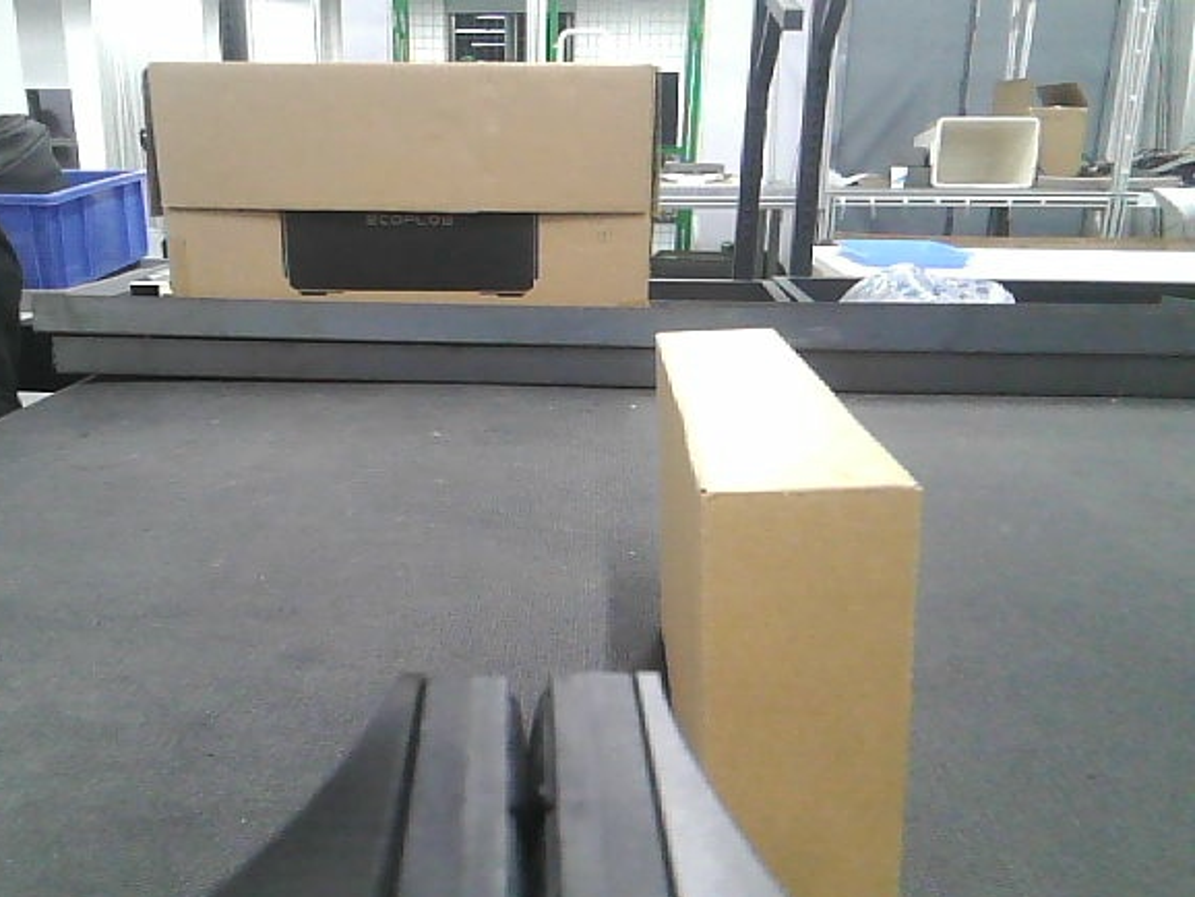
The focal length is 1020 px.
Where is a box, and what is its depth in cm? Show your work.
Pixel: (439, 184)
Opposite edges: (162, 184), (654, 184)
Size in the image = 654 − 162 = 492 px
Real size ≈ 45.5 cm
Distance from the camera = focal length × real size ÷ size in the image = 1020 × 45.5 ÷ 492 = 94.3 cm
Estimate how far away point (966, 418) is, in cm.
86.9
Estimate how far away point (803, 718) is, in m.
0.27
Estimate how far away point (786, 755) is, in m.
0.27
